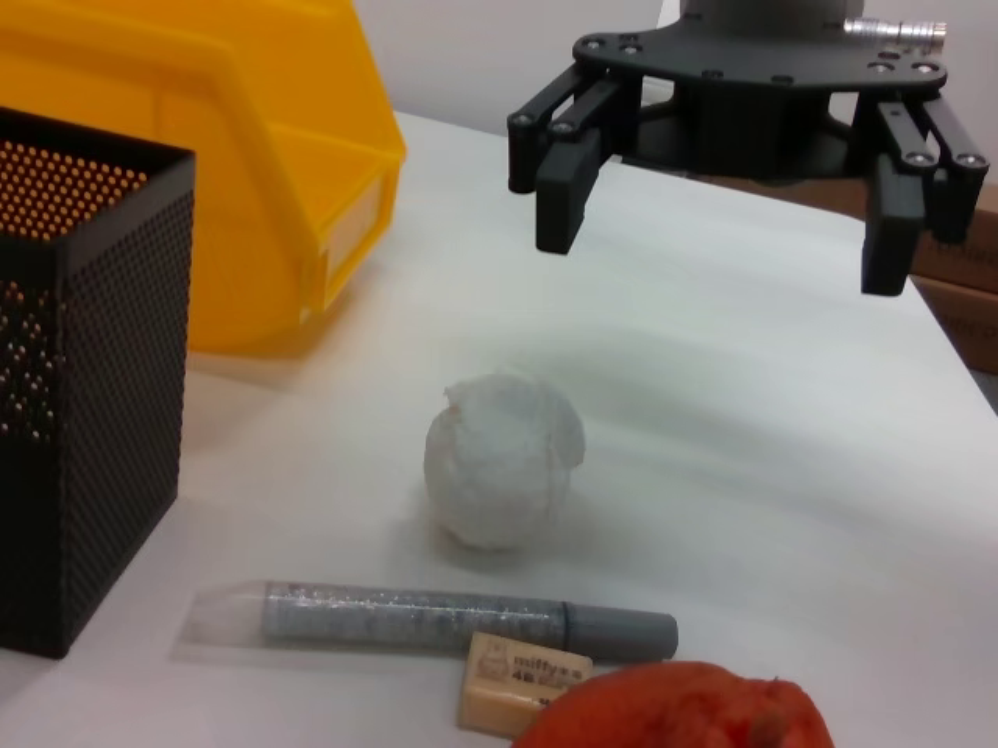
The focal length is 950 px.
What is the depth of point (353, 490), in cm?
31.4
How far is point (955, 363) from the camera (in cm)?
51.0
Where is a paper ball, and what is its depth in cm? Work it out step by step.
Location: (502, 455)
Opposite edges: (463, 543), (534, 379)
Span in the image = sqrt((534 - 463)^2 + (543 - 379)^2) = 179 px
Physical span ≈ 5.5 cm
Depth = focal length * physical span / span in the image = 950 * 5.5 / 179 = 29.2 cm
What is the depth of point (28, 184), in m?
0.252
